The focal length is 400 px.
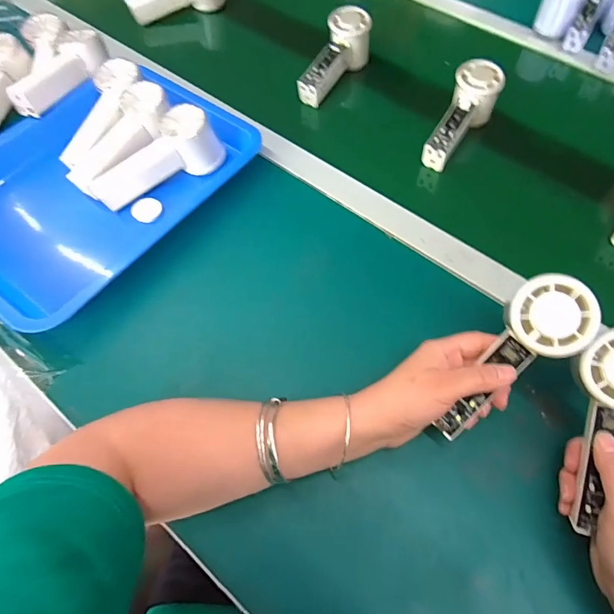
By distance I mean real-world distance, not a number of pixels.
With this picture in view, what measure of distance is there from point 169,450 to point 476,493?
9.77 inches

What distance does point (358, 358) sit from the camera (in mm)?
468

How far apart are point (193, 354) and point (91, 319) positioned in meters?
0.10

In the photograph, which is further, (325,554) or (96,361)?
(96,361)

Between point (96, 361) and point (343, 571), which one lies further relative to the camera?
point (96, 361)

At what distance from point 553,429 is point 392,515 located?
0.527 feet

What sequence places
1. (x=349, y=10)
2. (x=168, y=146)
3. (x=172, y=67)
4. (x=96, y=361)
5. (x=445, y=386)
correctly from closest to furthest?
(x=445, y=386)
(x=96, y=361)
(x=168, y=146)
(x=349, y=10)
(x=172, y=67)

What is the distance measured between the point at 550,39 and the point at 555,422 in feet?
2.01

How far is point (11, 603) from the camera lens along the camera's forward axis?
0.17 m

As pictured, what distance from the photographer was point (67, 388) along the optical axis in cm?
40.3

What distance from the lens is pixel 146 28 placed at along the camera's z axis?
26.88 inches

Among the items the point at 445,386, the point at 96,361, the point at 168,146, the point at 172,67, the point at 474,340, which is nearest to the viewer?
the point at 445,386

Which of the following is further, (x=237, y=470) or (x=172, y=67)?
(x=172, y=67)

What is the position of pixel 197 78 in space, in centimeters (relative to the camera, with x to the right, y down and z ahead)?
(-20.3, -43.1, 77.6)

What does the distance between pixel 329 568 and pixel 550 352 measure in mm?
236

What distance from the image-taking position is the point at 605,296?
2.651ft

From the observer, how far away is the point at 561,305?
27.3cm

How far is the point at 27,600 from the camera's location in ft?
0.57

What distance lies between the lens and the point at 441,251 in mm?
439

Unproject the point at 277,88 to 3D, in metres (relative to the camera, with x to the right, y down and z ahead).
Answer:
(-0.058, -0.449, 0.831)

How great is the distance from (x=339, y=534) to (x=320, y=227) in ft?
1.03

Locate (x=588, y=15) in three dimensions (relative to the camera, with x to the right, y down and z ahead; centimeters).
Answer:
(43.2, -44.5, 57.7)

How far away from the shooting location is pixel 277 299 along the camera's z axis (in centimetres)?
47.4
